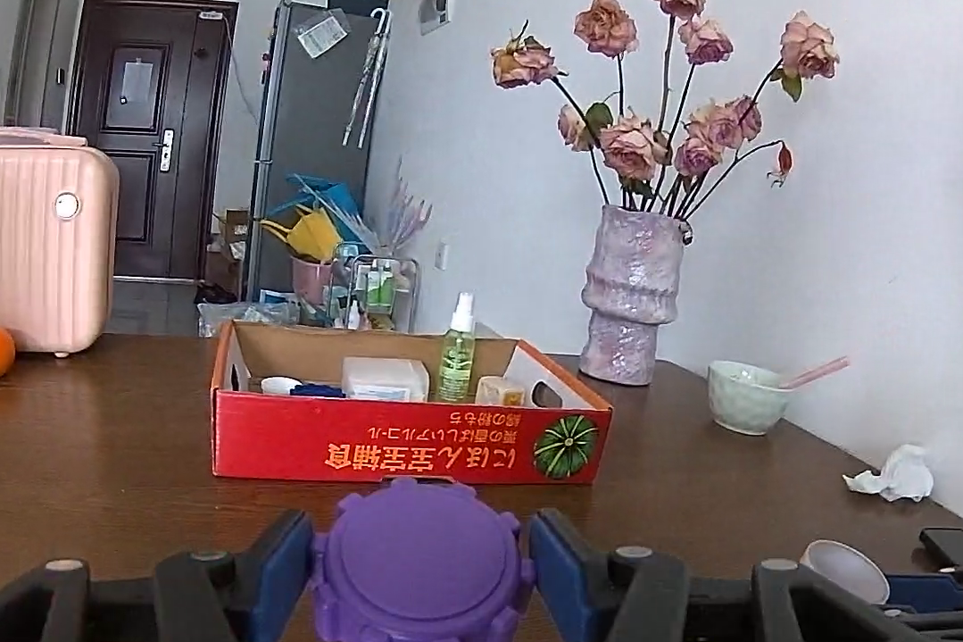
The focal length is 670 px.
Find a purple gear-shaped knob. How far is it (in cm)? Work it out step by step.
Location: (420, 587)
Edge pixels: (313, 569), (528, 597)
Size in the image = sqrt((528 - 313)^2 + (597 - 569)^2) = 217 px
Actual size: about 4.4 cm
Depth = focal length * actual size / size in the image = 670 * 4.4 / 217 = 13.6 cm
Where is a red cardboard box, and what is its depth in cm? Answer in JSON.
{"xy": [412, 455], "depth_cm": 51.8}
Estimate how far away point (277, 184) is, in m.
3.19
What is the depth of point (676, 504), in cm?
54.6
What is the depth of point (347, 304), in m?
2.47
